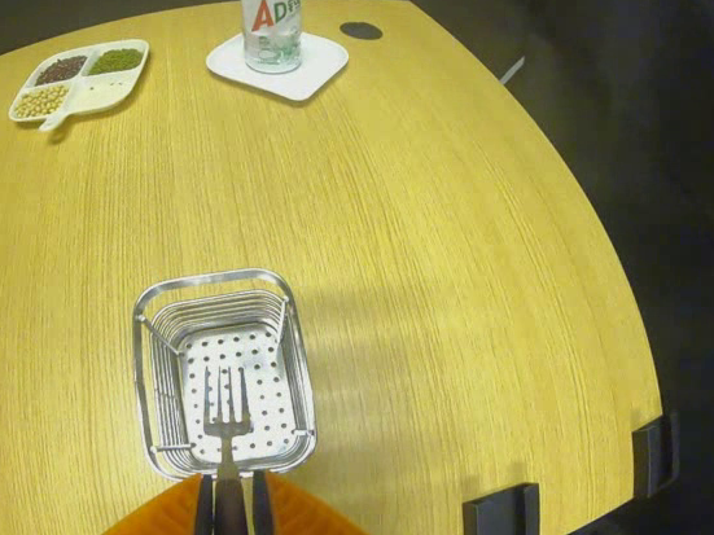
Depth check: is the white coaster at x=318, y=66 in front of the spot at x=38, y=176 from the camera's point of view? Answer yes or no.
No.
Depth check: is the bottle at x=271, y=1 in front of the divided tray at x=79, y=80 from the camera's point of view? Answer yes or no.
Yes.
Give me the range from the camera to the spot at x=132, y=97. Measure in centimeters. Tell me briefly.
The spot at x=132, y=97 is at a depth of 36.5 centimeters.
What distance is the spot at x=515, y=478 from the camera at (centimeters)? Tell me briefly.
From the viewpoint of this photo, the spot at x=515, y=478 is 24.4 centimeters away.
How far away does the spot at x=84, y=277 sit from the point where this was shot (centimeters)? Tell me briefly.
From the lens, the spot at x=84, y=277 is about 26.7 centimeters away.
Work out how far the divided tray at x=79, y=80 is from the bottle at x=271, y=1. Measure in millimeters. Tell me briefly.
The distance from the divided tray at x=79, y=80 to the bottle at x=271, y=1 is 243 millimeters.
